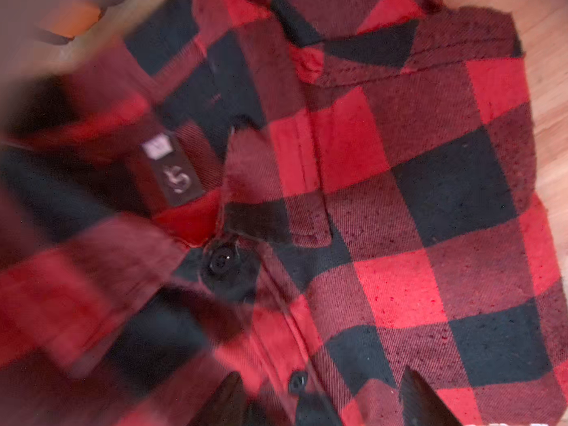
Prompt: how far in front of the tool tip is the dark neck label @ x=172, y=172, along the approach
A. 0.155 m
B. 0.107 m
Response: B

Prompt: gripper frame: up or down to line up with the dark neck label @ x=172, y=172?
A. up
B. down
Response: A

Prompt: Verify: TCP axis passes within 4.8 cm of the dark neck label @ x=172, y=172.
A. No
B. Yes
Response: A

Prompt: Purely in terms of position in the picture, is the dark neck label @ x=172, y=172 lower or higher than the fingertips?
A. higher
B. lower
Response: A

